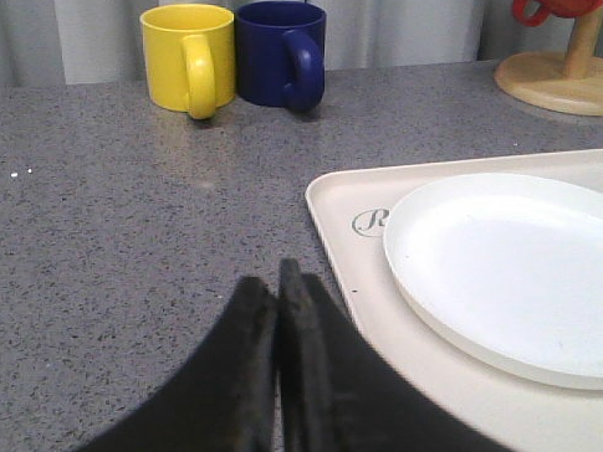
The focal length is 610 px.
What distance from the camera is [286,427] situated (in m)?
0.113

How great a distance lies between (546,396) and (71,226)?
1.016 feet

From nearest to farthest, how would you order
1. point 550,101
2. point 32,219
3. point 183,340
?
1. point 183,340
2. point 32,219
3. point 550,101

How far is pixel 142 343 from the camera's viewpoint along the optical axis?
13.15 inches

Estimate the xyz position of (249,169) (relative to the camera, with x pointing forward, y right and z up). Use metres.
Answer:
(0.489, -0.042, 0.046)

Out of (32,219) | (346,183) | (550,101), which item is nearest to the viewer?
(32,219)

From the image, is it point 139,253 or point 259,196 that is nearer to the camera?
point 139,253

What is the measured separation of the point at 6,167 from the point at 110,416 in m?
0.275

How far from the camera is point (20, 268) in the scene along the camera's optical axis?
38.1cm

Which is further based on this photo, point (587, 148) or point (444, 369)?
point (587, 148)

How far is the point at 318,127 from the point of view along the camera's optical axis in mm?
554

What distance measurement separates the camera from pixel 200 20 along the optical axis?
59.4cm

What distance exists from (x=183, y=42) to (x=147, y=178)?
13.6cm

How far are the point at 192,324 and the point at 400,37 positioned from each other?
1.494 ft

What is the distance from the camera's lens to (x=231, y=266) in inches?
15.29

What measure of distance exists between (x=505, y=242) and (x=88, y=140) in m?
0.349

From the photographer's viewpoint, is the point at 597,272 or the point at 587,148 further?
the point at 587,148

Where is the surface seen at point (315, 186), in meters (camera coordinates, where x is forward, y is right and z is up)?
(0.451, 0.010, 0.029)

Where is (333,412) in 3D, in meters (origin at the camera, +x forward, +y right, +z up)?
(0.074, 0.004, -0.022)

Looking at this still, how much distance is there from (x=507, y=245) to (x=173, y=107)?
330 millimetres

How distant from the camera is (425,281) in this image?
1.243 ft

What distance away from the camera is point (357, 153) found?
514 mm

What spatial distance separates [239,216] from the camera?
43.3 centimetres
